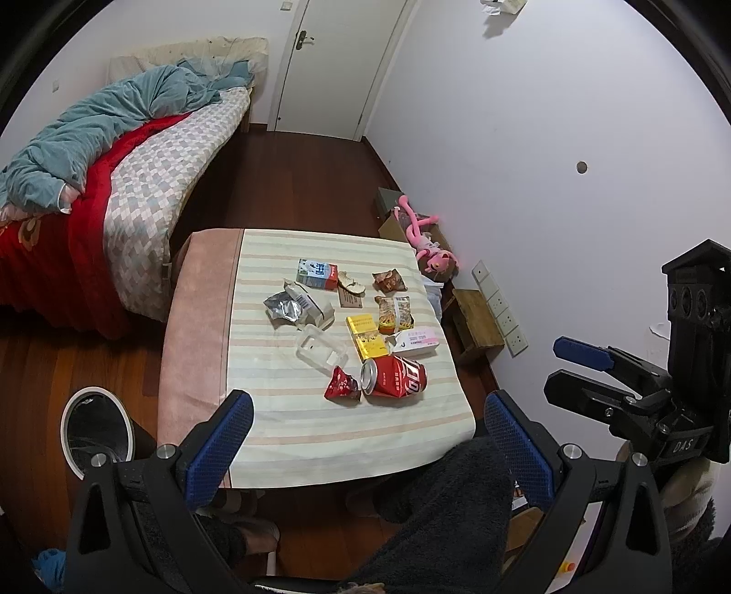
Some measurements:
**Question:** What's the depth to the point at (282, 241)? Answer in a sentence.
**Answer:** The point at (282, 241) is at a depth of 65.0 cm.

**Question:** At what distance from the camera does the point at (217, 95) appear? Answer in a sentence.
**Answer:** The camera depth at the point at (217, 95) is 111.4 cm.

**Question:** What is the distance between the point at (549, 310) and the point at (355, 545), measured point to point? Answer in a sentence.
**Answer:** The point at (549, 310) and the point at (355, 545) sit about 100.1 cm from each other.

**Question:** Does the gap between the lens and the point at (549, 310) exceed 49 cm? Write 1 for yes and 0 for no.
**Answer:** 1

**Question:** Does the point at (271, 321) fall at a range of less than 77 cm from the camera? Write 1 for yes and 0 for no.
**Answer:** 1

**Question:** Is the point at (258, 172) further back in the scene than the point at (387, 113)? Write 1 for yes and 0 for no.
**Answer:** 0

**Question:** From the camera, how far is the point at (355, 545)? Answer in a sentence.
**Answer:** Relative to the camera, the point at (355, 545) sits at a depth of 62.4 cm.

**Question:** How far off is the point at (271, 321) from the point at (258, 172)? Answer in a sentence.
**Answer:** The vector from the point at (258, 172) to the point at (271, 321) has a length of 152.2 cm.

